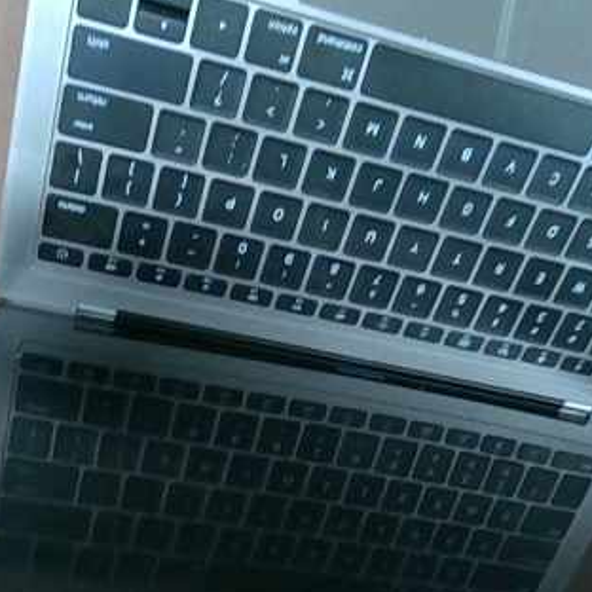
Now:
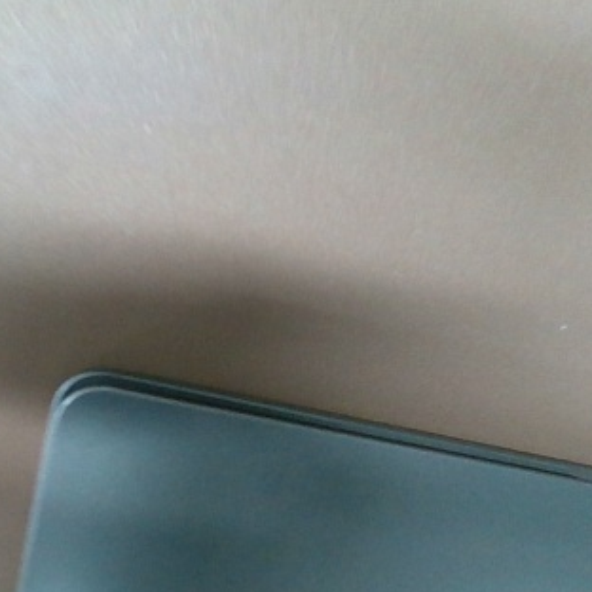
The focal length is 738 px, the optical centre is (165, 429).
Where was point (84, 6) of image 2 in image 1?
out of view
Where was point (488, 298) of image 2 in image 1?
out of view
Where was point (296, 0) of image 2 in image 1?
out of view
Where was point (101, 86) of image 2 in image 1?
out of view
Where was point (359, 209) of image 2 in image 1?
out of view
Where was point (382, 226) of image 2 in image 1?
out of view
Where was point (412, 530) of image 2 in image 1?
out of view
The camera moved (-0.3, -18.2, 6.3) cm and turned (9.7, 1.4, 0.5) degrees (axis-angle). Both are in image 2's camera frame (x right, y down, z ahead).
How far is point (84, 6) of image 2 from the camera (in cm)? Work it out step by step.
In image 1: out of view, so can't triangulate
Estimated depth ≈ 13.7 cm
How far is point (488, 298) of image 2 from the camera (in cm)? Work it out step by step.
In image 1: out of view, so can't triangulate
Estimated depth ≈ 16.5 cm
